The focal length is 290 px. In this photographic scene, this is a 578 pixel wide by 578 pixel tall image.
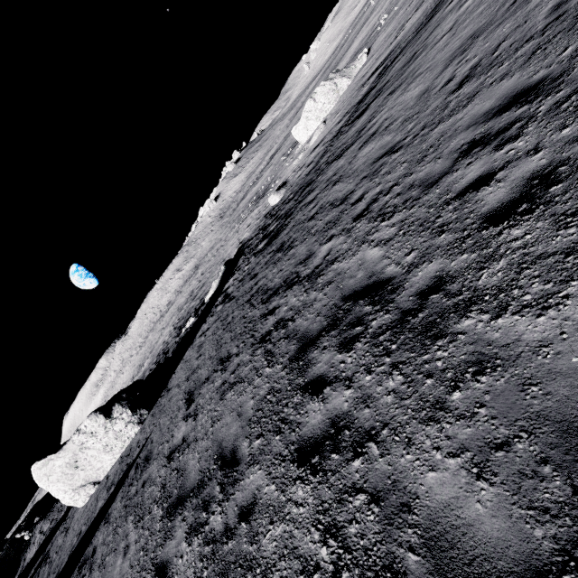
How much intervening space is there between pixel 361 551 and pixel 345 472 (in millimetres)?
714

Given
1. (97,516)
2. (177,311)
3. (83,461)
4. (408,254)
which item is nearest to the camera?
(408,254)

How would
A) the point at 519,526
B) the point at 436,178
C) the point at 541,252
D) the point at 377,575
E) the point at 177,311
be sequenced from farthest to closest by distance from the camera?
the point at 177,311 → the point at 436,178 → the point at 541,252 → the point at 377,575 → the point at 519,526

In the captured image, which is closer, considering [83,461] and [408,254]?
[408,254]

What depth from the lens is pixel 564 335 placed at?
8.02 ft

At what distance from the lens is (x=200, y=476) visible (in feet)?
19.3

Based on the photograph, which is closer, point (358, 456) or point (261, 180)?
point (358, 456)

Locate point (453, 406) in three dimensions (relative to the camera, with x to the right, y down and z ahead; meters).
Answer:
(1.60, 1.14, 2.80)

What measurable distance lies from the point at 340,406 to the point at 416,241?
303 centimetres

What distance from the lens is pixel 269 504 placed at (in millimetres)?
3912

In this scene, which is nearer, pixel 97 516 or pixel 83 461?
pixel 97 516

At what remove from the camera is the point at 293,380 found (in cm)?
539

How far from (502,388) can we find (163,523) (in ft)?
22.2

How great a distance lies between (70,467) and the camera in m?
12.5

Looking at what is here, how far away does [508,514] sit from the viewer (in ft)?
6.70

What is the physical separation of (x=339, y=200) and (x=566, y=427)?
8835 mm

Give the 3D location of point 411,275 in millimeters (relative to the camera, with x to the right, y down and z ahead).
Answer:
(1935, -207, 4570)

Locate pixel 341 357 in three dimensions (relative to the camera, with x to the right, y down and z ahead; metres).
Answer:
(0.86, 1.10, 4.68)

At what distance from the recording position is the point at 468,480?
7.70 ft

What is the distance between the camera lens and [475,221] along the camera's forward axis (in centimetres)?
412

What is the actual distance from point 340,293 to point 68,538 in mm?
14700

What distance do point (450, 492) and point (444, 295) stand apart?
7.30 feet

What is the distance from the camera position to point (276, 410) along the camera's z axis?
519 centimetres
